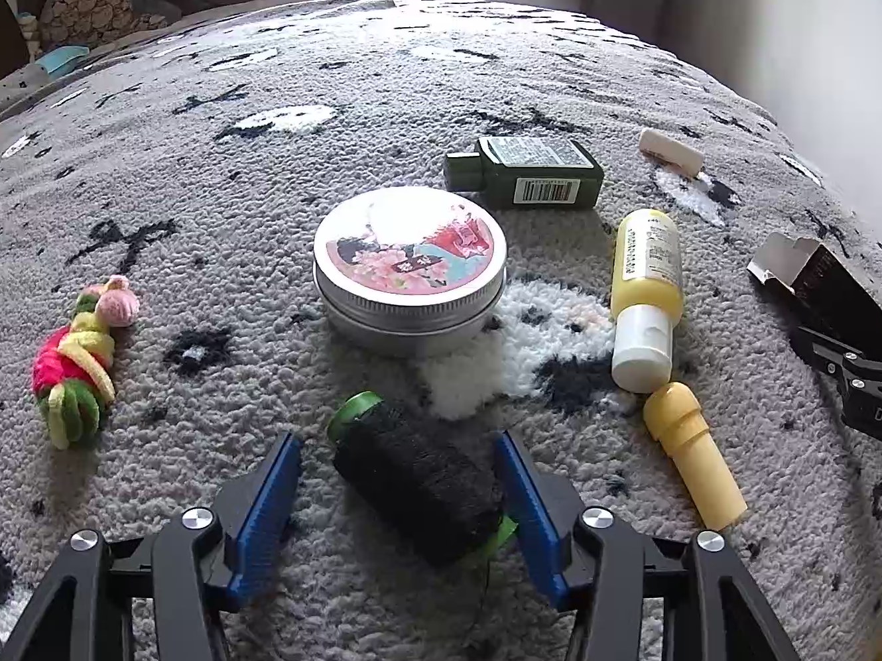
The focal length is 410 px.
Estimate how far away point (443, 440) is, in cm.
10.0
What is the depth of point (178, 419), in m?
0.123
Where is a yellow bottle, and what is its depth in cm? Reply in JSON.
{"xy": [647, 272], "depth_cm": 13.6}
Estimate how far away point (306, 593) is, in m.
0.092
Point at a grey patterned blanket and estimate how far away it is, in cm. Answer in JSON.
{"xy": [186, 164], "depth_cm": 23.7}
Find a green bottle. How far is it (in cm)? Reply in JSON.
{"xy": [510, 170], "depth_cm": 18.0}
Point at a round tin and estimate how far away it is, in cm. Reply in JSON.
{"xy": [407, 263], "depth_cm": 12.9}
